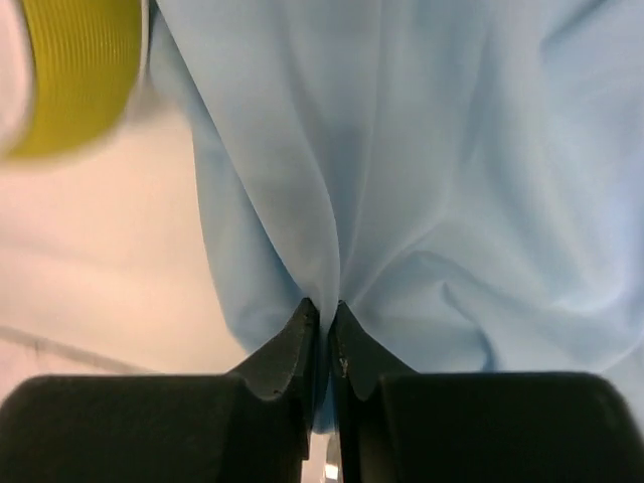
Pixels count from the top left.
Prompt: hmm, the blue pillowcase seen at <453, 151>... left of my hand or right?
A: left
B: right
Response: B

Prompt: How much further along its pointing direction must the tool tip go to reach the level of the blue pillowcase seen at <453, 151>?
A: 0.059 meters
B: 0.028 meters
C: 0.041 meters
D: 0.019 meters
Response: A

